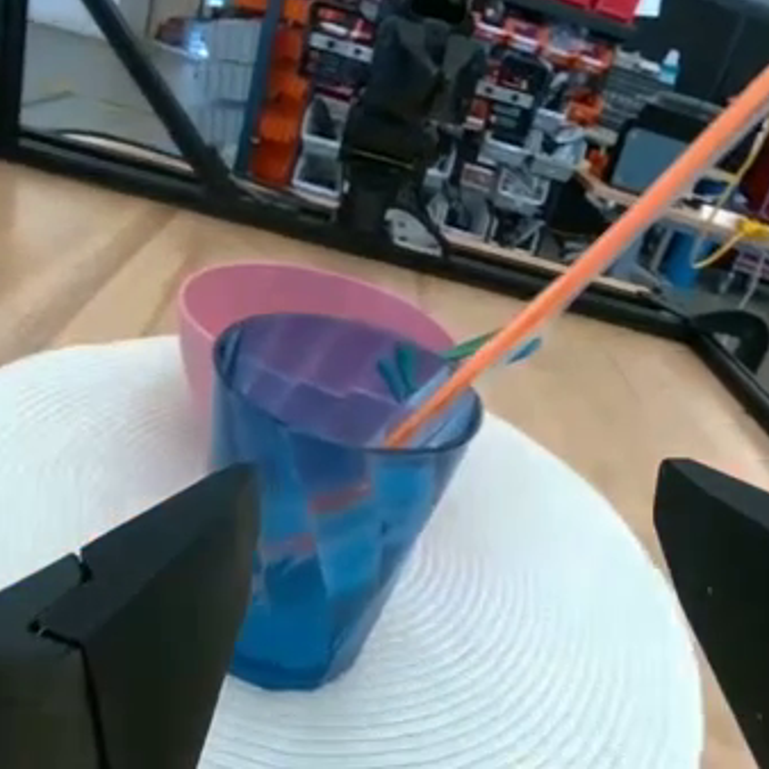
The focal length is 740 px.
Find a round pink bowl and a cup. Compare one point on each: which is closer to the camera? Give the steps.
Round pink bowl: pixel (235, 292), depth ≈ 41.8 cm
Cup: pixel (285, 390), depth ≈ 27.6 cm
Depths: 27.6 < 41.8
Closer to the camera: cup
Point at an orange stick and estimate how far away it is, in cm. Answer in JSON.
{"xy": [736, 119], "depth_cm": 23.4}
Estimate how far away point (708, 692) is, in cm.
32.3
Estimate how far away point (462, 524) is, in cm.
38.1
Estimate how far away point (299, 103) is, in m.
2.680
